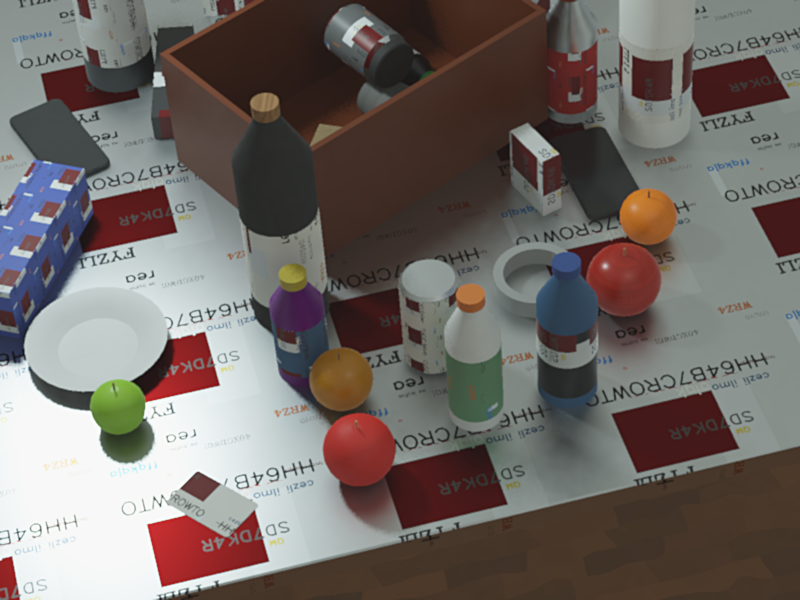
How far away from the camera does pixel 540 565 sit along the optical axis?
3.284 metres

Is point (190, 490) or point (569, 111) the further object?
point (569, 111)

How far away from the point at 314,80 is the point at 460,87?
0.928ft

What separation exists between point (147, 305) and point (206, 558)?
0.367 meters

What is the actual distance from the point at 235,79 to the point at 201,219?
0.609 ft

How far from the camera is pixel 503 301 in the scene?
2.642m

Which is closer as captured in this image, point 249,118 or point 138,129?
point 249,118

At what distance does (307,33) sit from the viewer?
9.445 feet

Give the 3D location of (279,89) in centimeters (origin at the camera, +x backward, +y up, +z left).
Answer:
(-290.0, 26.3, 15.1)

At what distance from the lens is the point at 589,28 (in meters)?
2.773

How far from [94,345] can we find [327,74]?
0.524 m

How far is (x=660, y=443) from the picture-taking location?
8.182 ft

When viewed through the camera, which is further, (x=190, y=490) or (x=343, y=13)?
(x=343, y=13)

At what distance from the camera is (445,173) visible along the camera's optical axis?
2790 mm

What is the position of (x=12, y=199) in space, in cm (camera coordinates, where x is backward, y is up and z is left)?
(-271.5, 11.8, 45.4)

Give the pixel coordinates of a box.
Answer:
(38, 238)

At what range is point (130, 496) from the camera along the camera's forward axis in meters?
2.485

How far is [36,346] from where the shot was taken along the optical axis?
8.622ft
